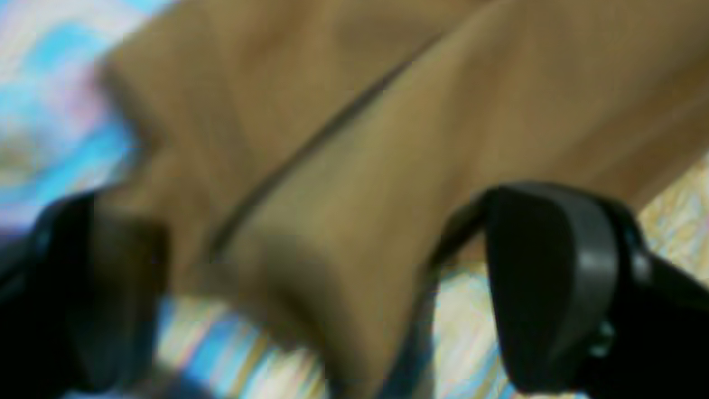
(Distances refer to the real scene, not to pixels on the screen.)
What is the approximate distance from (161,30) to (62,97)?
0.090ft

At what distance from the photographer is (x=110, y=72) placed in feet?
0.377

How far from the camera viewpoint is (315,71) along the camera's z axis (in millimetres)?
122

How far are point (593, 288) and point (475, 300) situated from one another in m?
0.090

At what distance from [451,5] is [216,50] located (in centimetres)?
6.3

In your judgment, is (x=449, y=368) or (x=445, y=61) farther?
(x=449, y=368)

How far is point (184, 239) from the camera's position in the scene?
0.348 ft

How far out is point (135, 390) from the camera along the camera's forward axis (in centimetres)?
11.8

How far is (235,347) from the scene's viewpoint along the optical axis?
129mm

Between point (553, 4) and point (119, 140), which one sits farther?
point (553, 4)

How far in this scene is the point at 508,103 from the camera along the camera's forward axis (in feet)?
0.425

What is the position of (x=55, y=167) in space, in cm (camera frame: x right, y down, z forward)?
(-6.9, -0.7, 11.1)

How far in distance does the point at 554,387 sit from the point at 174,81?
0.097 metres

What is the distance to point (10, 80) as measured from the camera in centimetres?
10.8

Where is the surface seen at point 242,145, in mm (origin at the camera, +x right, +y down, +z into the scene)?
(-26, -12, 113)

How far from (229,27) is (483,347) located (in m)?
0.122

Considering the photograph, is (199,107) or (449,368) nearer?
(199,107)

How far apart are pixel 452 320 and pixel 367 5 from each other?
9.6 cm

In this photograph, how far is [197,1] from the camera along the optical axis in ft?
0.388

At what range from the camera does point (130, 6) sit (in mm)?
119

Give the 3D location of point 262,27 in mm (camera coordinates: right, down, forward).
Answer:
(-21, -39, 115)
